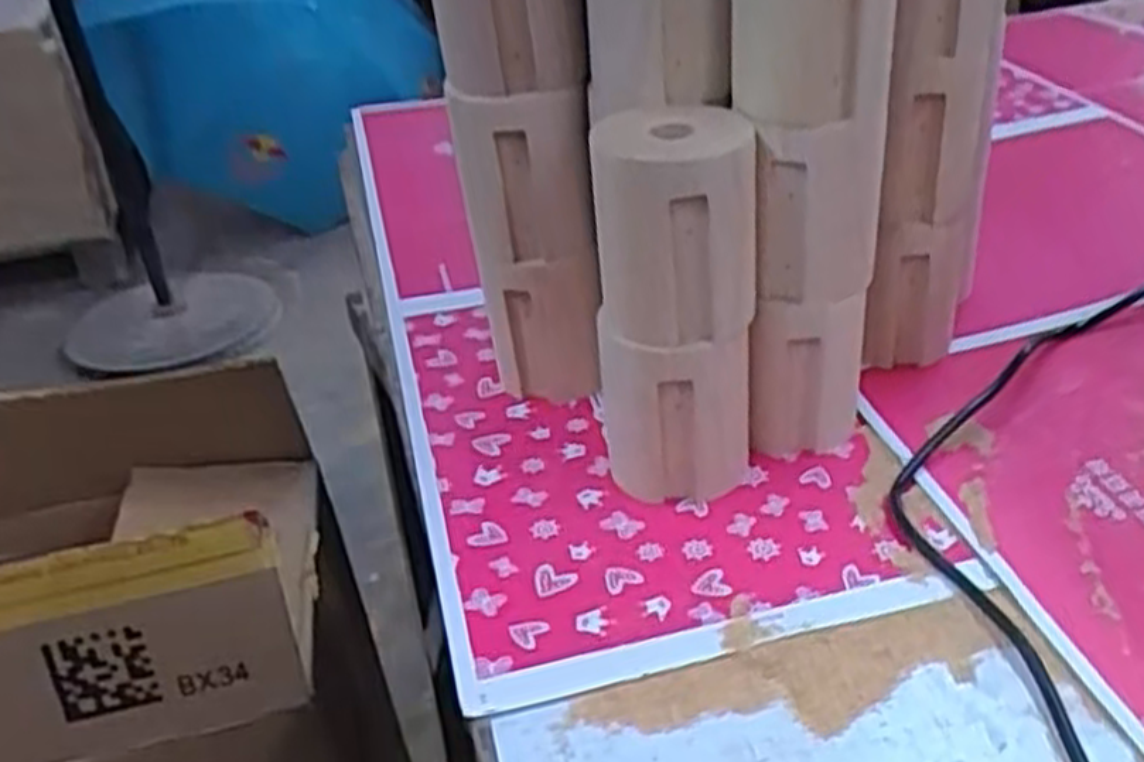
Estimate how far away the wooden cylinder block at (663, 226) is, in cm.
56.5
